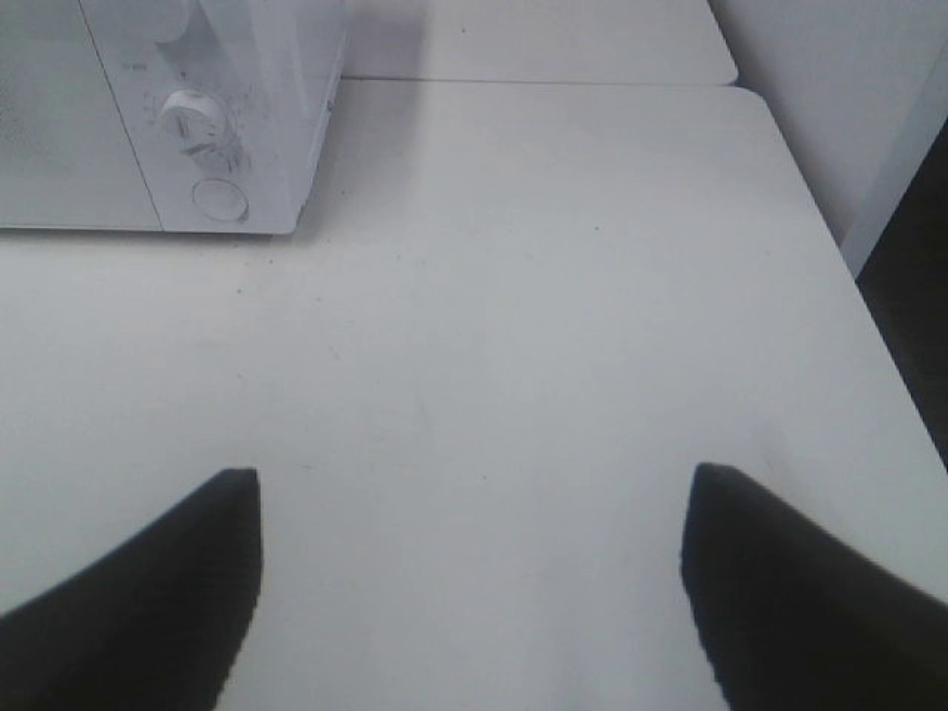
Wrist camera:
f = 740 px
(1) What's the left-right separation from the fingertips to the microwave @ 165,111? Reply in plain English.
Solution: Laterally, the microwave @ 165,111 lies away from the gripper tips by 0.173 meters to the left.
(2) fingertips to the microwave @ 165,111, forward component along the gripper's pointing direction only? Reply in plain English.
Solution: Measured along the approach axis, the fingertips are short of the microwave @ 165,111 by 0.354 meters.
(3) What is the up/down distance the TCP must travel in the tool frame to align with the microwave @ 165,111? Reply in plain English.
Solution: In the tool frame, the microwave @ 165,111's up/down displacement from the approach line is 0.034 meters up.
